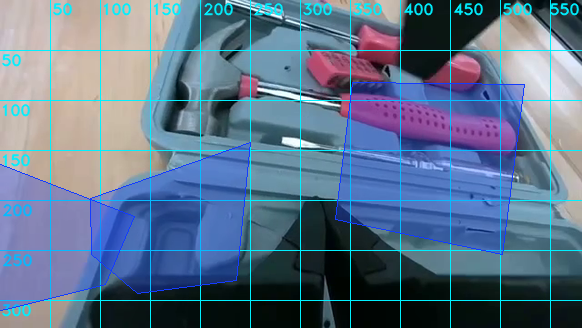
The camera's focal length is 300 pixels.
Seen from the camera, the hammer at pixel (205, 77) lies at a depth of 124 millimeters.
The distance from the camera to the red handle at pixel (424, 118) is 145 millimeters.
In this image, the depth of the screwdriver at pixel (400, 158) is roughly 133 millimeters.
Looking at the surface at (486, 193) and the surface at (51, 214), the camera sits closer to the surface at (51, 214).
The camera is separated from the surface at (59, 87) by 108 millimeters.
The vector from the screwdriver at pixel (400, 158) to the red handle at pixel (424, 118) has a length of 29 millimeters.
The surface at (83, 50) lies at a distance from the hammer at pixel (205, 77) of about 50 millimeters.
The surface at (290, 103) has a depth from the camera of 133 millimeters.
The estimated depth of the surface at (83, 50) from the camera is 119 millimeters.
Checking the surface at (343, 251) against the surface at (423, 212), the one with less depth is the surface at (343, 251).
